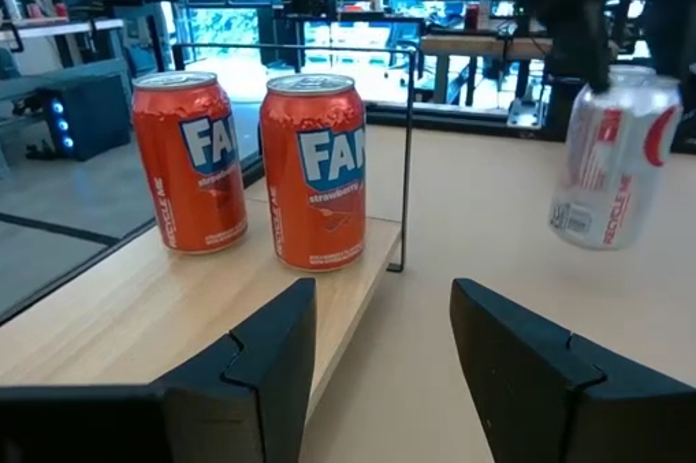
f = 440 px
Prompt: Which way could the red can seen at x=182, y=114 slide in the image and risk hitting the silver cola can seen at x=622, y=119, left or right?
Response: right

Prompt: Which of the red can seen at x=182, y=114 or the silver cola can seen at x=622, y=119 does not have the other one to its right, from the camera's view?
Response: the silver cola can

